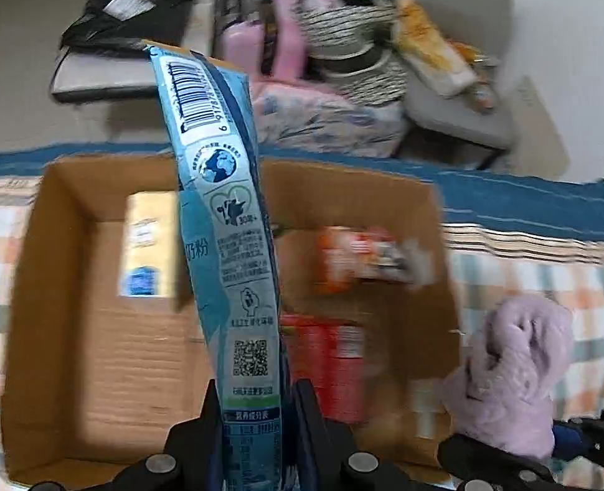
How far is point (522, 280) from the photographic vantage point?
443 millimetres

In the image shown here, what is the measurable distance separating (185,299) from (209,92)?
281 millimetres

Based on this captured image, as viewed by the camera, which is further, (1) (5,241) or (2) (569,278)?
(2) (569,278)

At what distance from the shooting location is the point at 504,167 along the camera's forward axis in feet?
3.759

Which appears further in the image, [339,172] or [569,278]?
[569,278]

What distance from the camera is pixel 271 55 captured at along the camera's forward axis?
3.137 ft

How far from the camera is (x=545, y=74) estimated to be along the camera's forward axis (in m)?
0.931

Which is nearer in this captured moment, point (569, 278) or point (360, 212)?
point (360, 212)

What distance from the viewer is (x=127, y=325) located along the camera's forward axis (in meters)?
0.320

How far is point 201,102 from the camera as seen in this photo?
0.088 m

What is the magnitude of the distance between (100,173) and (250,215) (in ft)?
0.846

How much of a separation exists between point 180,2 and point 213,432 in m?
1.169

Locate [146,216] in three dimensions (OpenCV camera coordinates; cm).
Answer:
(-12.8, -2.6, 29.9)

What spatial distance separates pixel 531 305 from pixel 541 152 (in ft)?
3.612

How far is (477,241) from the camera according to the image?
1.470 feet

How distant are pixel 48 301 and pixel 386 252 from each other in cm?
30.4

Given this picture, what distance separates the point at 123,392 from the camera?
11.59 inches

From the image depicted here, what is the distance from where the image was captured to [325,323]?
0.337m

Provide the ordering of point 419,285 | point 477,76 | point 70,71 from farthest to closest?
point 477,76 > point 70,71 > point 419,285

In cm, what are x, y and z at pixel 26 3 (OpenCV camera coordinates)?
(-158.9, -157.6, 153.1)

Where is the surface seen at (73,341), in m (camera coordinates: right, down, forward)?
(-0.211, 0.086, 0.300)

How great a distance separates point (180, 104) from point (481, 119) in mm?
1157

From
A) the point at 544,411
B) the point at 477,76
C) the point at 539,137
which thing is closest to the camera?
the point at 544,411
